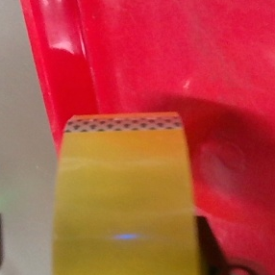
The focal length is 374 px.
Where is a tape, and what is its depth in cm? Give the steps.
Position in the image: (125, 218)
Endpoints: (54, 217), (195, 217)
Apparent size = 195 - 54 = 141 px
Real size: about 5.2 cm
Distance = focal length * real size / apparent size = 374 * 5.2 / 141 = 13.8 cm
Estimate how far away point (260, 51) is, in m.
0.16
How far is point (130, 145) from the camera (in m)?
0.15
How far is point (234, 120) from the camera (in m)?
0.18
